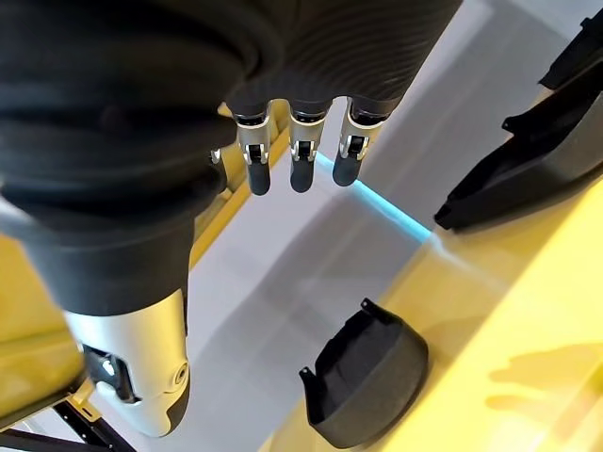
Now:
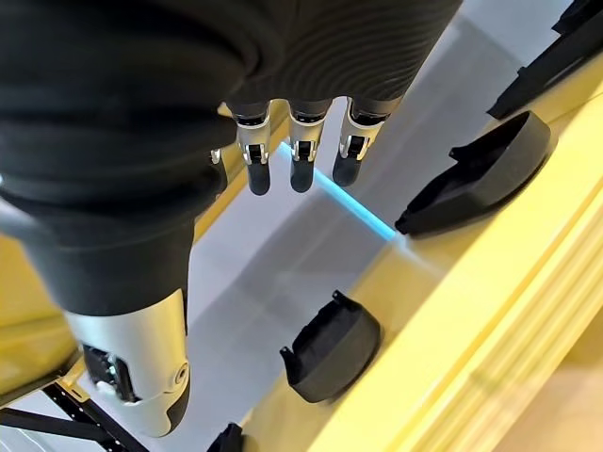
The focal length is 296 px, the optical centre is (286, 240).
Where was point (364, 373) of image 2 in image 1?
[408, 411]
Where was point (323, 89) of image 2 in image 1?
on the gripper
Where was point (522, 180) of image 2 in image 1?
out of view
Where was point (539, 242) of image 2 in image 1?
out of view
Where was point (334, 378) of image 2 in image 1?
[367, 417]
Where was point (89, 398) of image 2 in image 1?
[100, 417]
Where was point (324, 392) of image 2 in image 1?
[356, 435]
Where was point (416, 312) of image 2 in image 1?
[479, 328]
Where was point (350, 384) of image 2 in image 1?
[389, 425]
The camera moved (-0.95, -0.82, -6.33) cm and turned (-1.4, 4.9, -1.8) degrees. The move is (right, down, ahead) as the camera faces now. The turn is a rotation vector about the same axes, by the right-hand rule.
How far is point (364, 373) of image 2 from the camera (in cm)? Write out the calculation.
Same point in image 1: (408, 411)
Lens distortion: small
Without the rotation = (408, 411) rotated by (1.4, -4.9, 1.8) degrees = (373, 400)
Parallax in y = 400 − 373 = 27 px
Pixels from centre = 400 − 240 = 160 px
Depth = (focal length × move down − pixels from centre × move ahead) / parallax = (296 × (-0.82) − 160 × (-6.33)) / 27 = (-242.72 − (-1012.8)) / 27 = 770.08 / 27 = 28.5 cm
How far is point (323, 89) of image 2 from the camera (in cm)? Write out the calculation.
Same point in image 1: it moves with the camera, so can't triangulate
Depth by eye ≈ 8.7 cm
